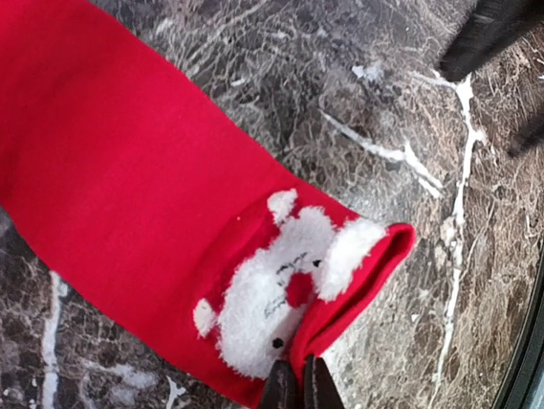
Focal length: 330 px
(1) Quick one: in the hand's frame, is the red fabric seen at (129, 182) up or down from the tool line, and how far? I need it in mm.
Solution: up by 49 millimeters
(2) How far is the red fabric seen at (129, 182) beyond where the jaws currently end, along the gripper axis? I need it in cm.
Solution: 3 centimeters
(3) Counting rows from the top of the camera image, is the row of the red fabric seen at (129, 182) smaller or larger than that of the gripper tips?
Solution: smaller
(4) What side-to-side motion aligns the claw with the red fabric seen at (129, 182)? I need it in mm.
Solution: left by 54 millimeters
